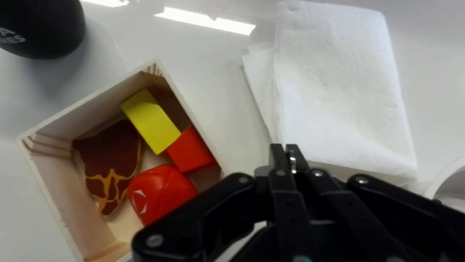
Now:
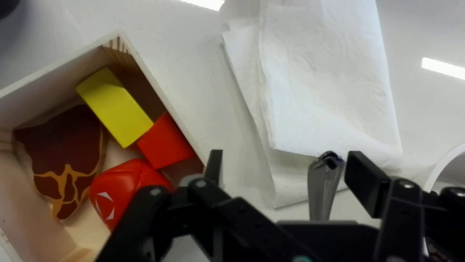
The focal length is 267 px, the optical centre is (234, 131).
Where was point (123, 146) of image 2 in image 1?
[156, 153]
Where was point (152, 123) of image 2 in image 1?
[180, 134]
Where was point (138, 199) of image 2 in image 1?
on the gripper
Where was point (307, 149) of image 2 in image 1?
[316, 155]
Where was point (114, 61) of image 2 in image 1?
[151, 83]
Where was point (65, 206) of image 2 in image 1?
[108, 204]
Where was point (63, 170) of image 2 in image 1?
[108, 173]
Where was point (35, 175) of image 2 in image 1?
[87, 177]
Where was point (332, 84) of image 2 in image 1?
[343, 97]
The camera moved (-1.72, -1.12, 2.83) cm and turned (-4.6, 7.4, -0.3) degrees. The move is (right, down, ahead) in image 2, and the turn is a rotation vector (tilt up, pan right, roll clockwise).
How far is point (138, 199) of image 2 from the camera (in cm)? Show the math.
Same point in image 1: it moves with the camera, so can't triangulate
Depth by eye ≈ 10.6 cm
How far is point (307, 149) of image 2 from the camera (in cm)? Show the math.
Same point in image 1: (316, 155)
Lens distortion: small
With the camera's turn undone = (316, 155) rotated by (4.6, -7.4, 0.3) degrees = (279, 133)
Shift in x = 279 − 307 = -28 px
Pixels from centre = 279 − 234 = 45 px
Depth = (focal length × move right − pixels from centre × move ahead) / shift = (267 × (-1.72) − 45 × 2.83) / (-28) = (-459.24 − 127.35) / (-28) = -586.59 / (-28) = 20.9 cm
